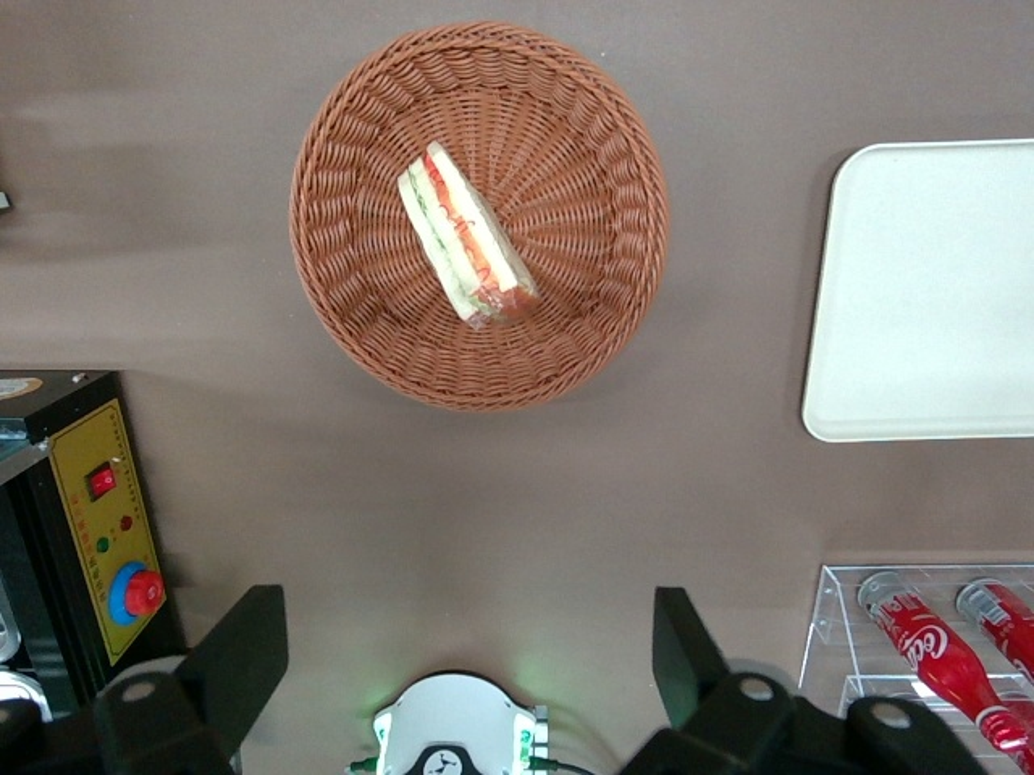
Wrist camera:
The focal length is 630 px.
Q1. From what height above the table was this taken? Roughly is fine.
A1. 0.55 meters.

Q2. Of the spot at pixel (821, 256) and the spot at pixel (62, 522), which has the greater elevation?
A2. The spot at pixel (62, 522).

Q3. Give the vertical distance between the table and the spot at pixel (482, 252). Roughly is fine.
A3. 0.11 meters.

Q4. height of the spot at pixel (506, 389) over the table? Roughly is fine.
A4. 0.05 meters.

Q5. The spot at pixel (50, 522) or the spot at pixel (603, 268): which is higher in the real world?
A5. The spot at pixel (50, 522).

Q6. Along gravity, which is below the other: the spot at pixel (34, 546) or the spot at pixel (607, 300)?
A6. The spot at pixel (607, 300).

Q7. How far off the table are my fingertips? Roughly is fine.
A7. 0.42 meters.

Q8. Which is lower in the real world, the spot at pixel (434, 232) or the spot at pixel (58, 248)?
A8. The spot at pixel (58, 248).

